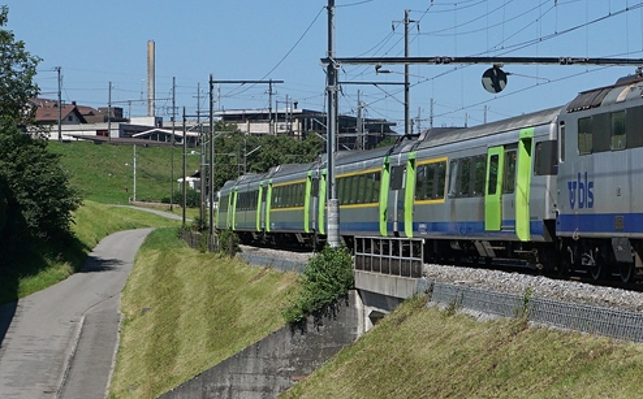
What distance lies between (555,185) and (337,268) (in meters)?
9.44

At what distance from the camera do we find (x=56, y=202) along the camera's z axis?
244 feet

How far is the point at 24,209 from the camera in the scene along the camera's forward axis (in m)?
72.7

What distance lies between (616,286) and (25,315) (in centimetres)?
3847

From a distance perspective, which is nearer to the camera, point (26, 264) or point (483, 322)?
point (483, 322)

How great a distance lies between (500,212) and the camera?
31.6 metres

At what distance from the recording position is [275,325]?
132ft

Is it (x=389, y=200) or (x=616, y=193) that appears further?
(x=389, y=200)

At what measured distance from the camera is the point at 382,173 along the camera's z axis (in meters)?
42.2

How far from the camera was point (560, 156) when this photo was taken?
91.1ft

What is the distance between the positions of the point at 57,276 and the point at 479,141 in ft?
139

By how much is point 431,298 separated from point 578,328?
822 cm

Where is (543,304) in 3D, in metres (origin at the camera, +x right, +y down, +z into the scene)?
(3.61, 1.72, 24.00)

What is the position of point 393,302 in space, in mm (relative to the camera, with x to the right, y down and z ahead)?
(1654, 2375, 33611)

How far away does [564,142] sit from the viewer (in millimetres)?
27370

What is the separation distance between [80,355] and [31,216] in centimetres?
2242

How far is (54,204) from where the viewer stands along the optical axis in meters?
74.1

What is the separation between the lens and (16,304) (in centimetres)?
6327

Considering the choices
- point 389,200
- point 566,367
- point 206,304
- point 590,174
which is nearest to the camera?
point 566,367

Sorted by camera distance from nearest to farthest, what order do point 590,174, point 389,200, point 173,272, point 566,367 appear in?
point 566,367 < point 590,174 < point 389,200 < point 173,272

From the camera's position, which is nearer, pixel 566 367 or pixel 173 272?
pixel 566 367

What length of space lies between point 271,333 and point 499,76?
918 centimetres

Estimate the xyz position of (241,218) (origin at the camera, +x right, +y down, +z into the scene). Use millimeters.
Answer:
(-3690, 898, 66055)
